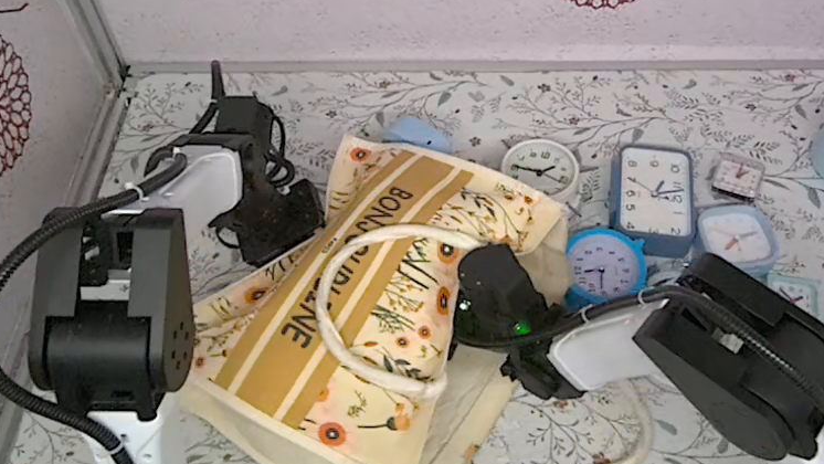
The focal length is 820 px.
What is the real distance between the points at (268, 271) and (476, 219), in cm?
23.3
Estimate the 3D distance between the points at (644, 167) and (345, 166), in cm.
39.2
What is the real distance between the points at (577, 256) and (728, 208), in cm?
21.2
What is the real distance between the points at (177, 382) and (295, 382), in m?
0.230
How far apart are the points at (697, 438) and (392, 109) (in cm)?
59.1
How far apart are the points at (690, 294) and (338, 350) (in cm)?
34.1
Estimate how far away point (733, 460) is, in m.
0.870
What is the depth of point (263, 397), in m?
0.772
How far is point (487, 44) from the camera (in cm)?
126.7
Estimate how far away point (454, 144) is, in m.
1.148
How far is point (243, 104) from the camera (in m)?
0.864
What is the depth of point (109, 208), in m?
0.574
